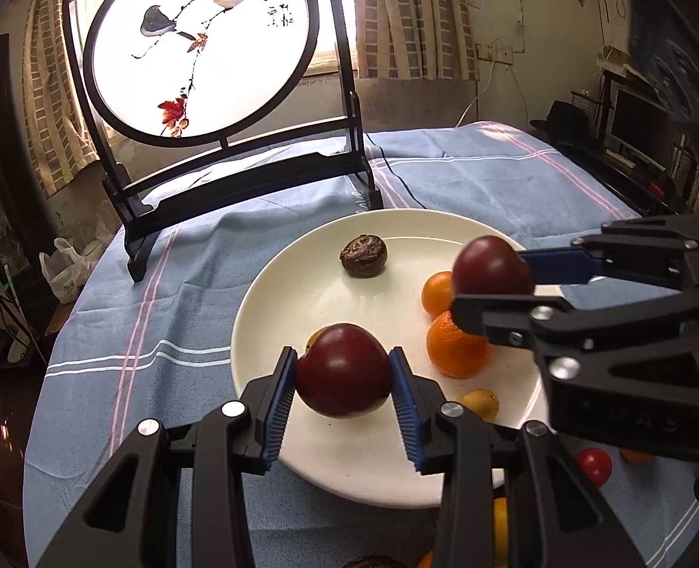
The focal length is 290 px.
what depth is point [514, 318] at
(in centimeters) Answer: 8.9 centimeters
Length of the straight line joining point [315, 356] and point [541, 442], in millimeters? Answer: 82 millimeters
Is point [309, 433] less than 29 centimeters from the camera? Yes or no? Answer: Yes
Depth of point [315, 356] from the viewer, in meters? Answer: 0.103 meters
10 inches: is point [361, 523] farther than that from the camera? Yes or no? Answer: No
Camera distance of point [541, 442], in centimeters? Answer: 5.7 centimeters
